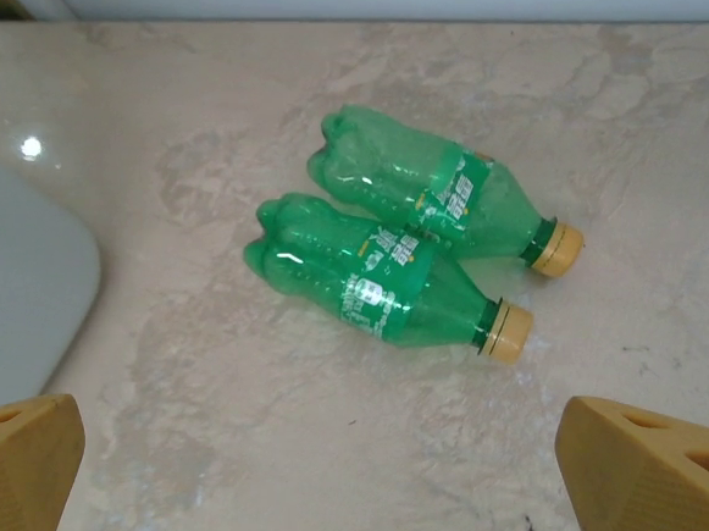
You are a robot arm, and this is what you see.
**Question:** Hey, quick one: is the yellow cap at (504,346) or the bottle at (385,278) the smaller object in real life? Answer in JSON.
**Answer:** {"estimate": "yellow cap"}

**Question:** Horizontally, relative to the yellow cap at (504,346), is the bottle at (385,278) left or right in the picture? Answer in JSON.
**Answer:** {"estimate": "left"}

